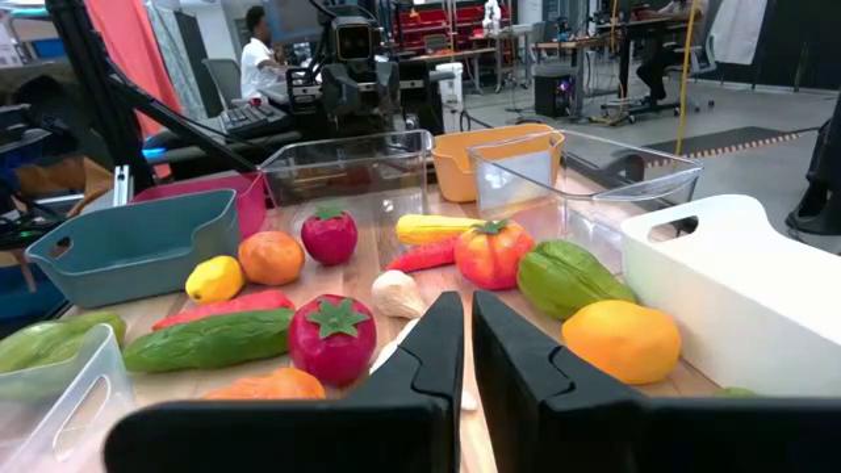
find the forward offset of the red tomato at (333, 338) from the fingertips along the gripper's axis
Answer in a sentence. The axial distance from the jaws to the red tomato at (333, 338) is 163 millimetres.
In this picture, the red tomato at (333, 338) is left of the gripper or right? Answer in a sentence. Measured against the claw, the red tomato at (333, 338) lies left.
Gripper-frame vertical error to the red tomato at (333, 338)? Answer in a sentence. In the gripper frame, the red tomato at (333, 338)'s up/down displacement from the approach line is 116 millimetres down.
